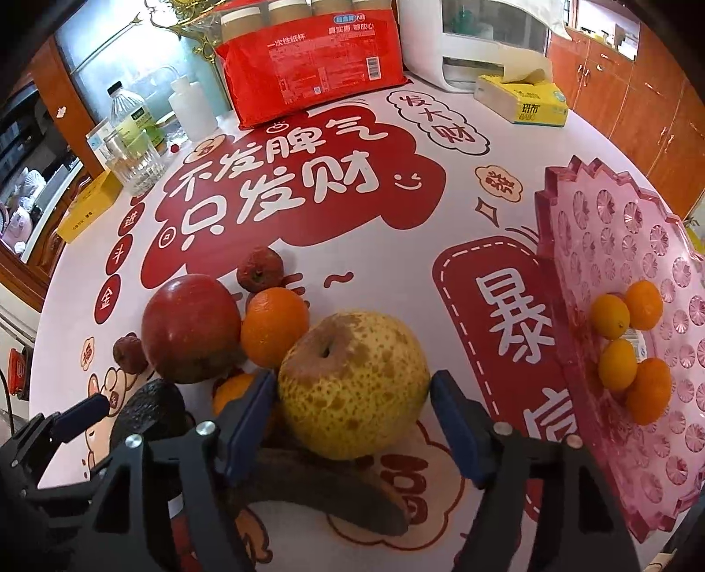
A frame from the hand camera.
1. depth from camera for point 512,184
Looks like 8.3 inches.
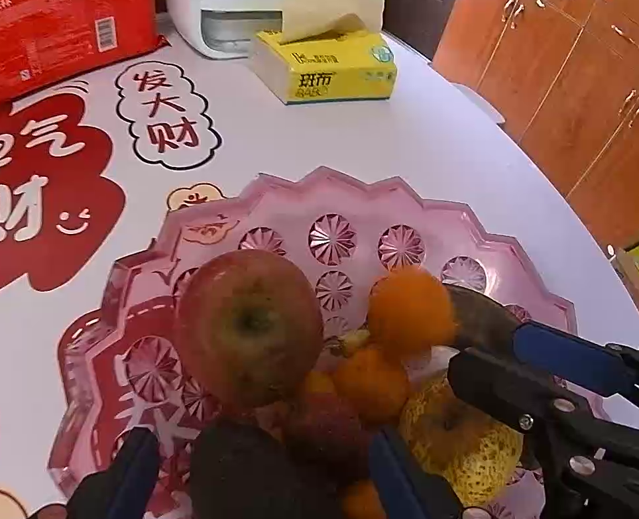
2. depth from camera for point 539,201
Looks like 16.1 inches.
